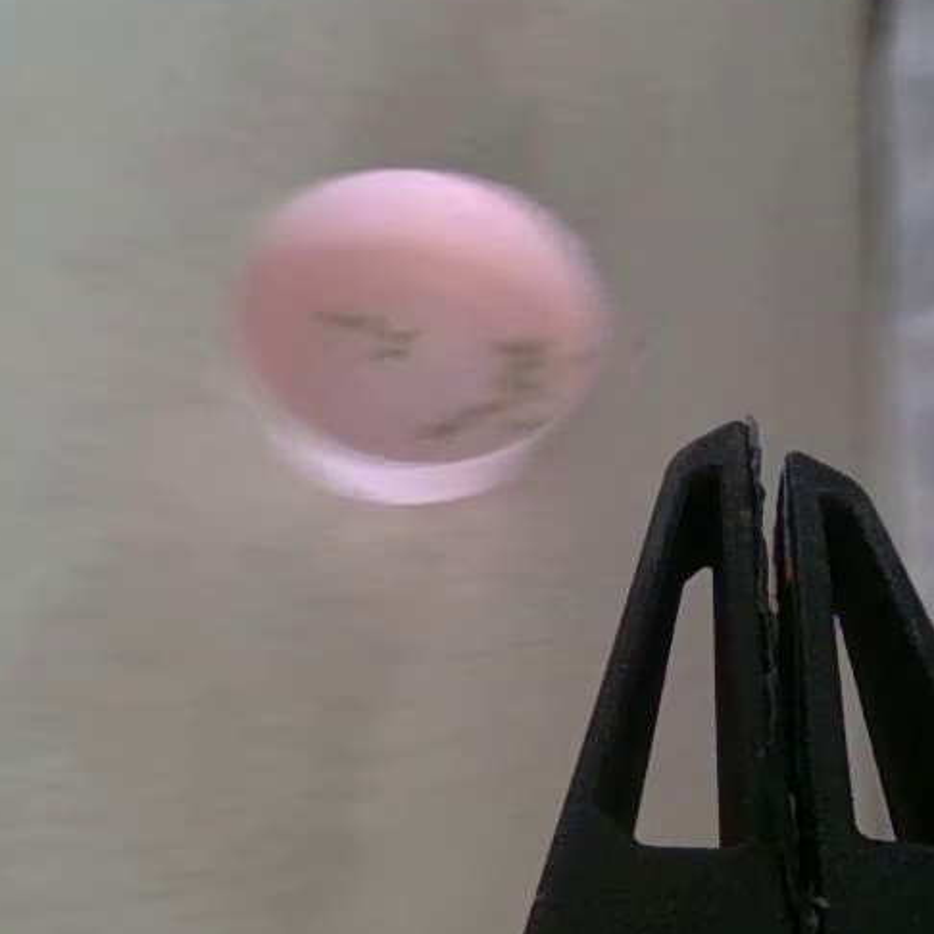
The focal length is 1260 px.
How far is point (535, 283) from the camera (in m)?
0.445
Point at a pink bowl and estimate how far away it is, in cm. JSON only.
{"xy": [421, 312], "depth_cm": 45.6}
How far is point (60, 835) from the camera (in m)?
0.352
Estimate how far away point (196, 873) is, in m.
0.353
